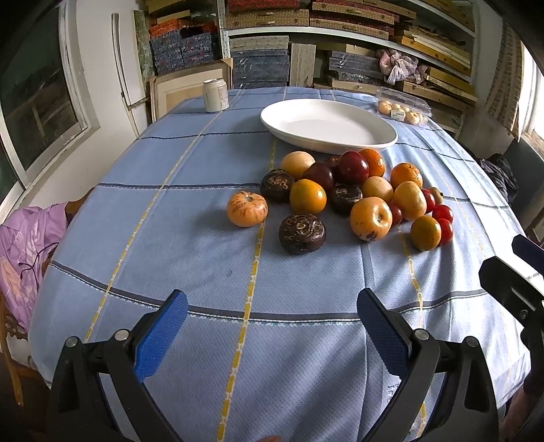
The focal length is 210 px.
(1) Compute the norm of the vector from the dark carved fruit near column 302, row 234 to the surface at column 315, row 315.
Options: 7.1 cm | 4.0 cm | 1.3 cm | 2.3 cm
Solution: 7.1 cm
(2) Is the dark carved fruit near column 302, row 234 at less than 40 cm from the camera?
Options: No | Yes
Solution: Yes
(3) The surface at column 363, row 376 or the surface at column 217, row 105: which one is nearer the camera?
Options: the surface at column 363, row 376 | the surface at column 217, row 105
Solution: the surface at column 363, row 376
